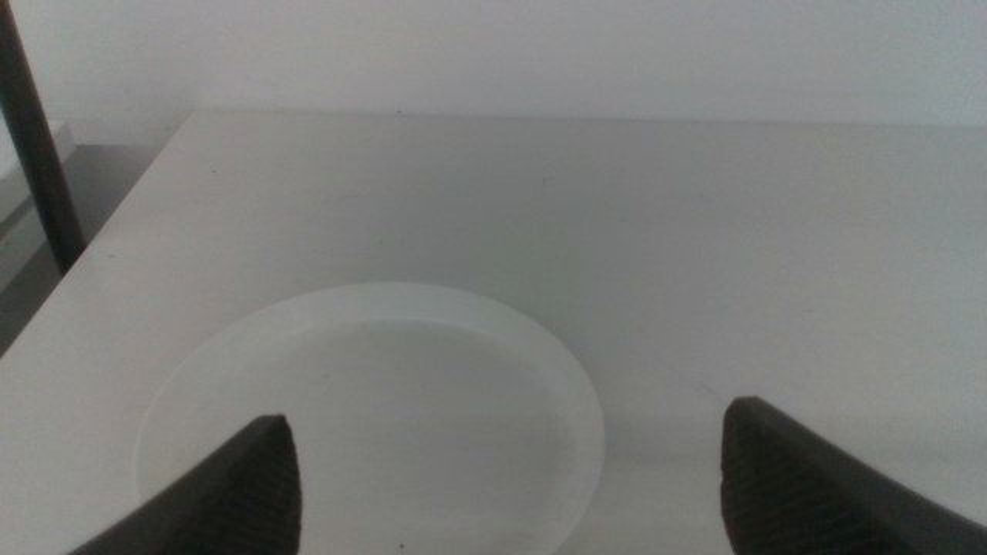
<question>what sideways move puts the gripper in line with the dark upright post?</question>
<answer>Left by 25.3 centimetres</answer>
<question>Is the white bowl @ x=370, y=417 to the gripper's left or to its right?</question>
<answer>Left</answer>
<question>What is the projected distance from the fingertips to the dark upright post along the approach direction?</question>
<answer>About 28.4 centimetres</answer>
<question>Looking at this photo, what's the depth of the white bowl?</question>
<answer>About 32.3 centimetres</answer>
